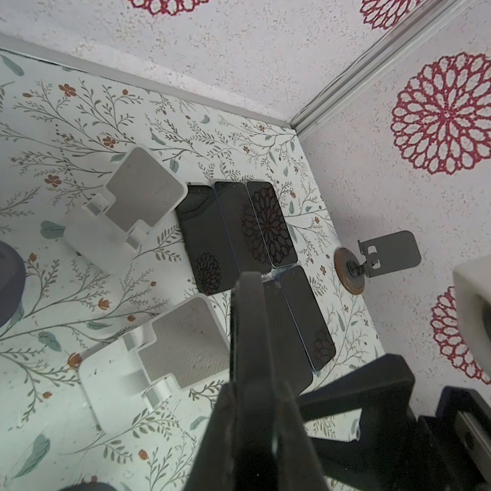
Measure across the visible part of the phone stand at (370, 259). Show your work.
Real size ≈ 15.6 cm
Endpoints: (338, 276), (414, 238)
Size in pixels = √((414 - 338)² + (276 - 238)²) = 85 px
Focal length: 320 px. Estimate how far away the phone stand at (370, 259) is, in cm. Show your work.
Distance = focal length · real size / size in pixels = 320 · 15.6 / 85 = 58.7 cm
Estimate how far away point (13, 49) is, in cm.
38.2
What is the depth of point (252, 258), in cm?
48.9
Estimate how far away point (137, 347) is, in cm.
30.0
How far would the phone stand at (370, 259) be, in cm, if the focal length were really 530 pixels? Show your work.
Distance = focal length · real size / size in pixels = 530 · 15.6 / 85 = 97.3 cm
